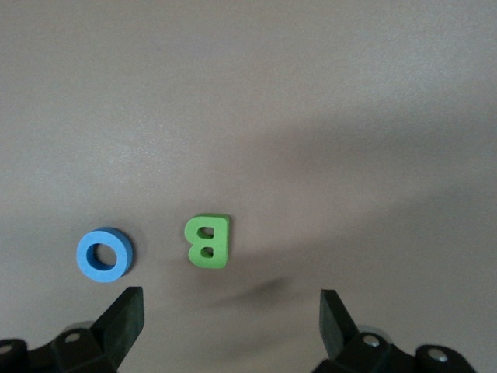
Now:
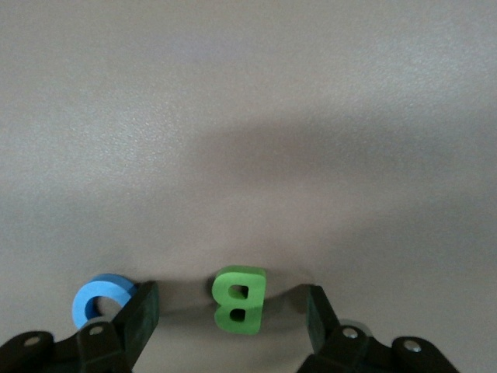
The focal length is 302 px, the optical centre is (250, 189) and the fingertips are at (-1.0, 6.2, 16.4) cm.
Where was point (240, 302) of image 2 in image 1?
[208, 241]
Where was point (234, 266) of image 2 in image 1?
[203, 213]
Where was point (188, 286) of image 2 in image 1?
[166, 231]
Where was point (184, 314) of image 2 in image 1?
[163, 253]
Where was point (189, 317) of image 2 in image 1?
[169, 258]
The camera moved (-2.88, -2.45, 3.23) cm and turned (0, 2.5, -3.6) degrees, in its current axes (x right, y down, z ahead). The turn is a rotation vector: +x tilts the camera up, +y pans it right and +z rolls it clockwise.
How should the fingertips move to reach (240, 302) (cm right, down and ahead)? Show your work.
Match in image 1: (208, 241)
Lens distortion: small
Corrected for the turn = (208, 241) rotated by (0, -2.5, 3.6) degrees = (191, 238)
Shift in y = 238 - 302 = -64 px
Pixels from centre = 238 - 189 = 49 px
Depth = (focal length * move down - pixels from centre * move ahead) / shift = (302 * (-2.45) - 49 * 3.23) / (-64) = (-739.9 - 158.27) / (-64) = -898.17 / (-64) = 14.0 cm
Right of the camera = (x - centre x) * depth / focal length = (240 - 250) * 14.0 / 302 = -0.5 cm
Down from the camera = (y - centre y) * depth / focal length = (302 - 189) * 14.0 / 302 = 5.2 cm
Offset = (right, down, depth) - fingertips = (-0.5, 5.2, 14.0) - (-1.0, 6.2, 16.4) = (0.5, -1.0, -2.4) cm
Would the fingertips close on that exact spot? maybe
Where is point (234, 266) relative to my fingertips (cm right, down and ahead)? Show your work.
Match in image 1: (203, 213)
Lens distortion: small
Corrected for the turn = (203, 213) rotated by (0, -2.5, 3.6) degrees = (188, 210)
Shift in y = 210 - 266 = -56 px
Pixels from centre = 210 - 189 = 21 px
Depth = (focal length * move down - pixels from centre * move ahead) / shift = (302 * (-2.45) - 21 * 3.23) / (-56) = (-739.9 - 67.83) / (-56) = -807.73 / (-56) = 14.4 cm
Right of the camera = (x - centre x) * depth / focal length = (234 - 250) * 14.4 / 302 = -0.8 cm
Down from the camera = (y - centre y) * depth / focal length = (266 - 189) * 14.4 / 302 = 3.7 cm
Offset = (right, down, depth) - fingertips = (-0.8, 3.7, 14.4) - (-1.0, 6.2, 16.4) = (0.2, -2.5, -2.0) cm
Would the fingertips close on that exact spot? no
